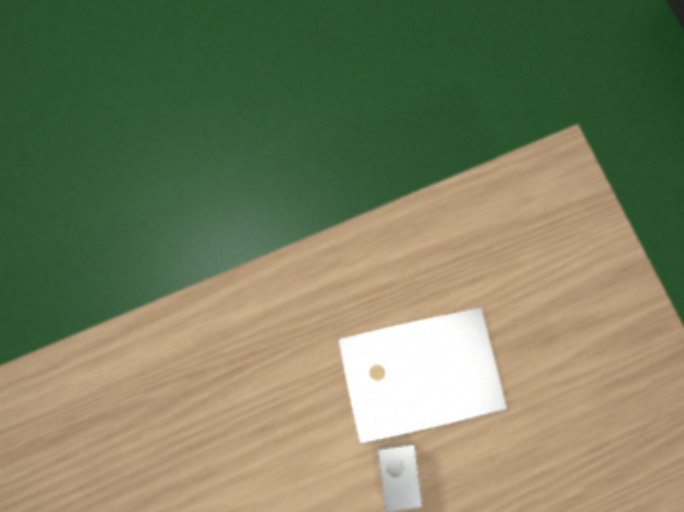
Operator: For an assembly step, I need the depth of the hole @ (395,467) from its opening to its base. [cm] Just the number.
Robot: 2
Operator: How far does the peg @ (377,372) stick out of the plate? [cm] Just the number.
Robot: 2
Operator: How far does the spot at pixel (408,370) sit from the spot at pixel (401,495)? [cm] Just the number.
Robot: 13
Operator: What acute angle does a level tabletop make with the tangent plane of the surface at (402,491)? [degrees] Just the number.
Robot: 0
